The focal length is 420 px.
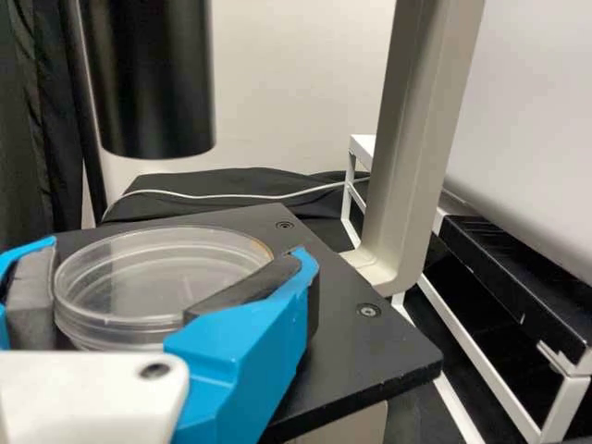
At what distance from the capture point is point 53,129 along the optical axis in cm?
94.8
